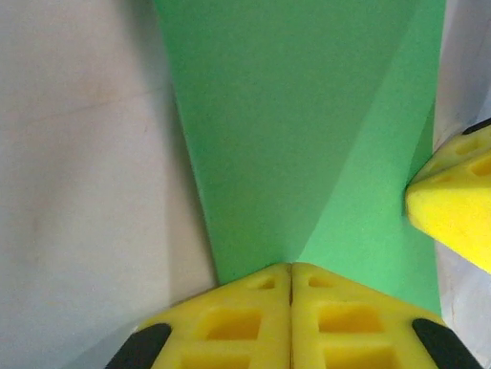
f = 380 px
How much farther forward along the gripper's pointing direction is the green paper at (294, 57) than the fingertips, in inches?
0.5
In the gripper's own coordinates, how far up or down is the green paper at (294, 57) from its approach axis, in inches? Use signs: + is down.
-2.1
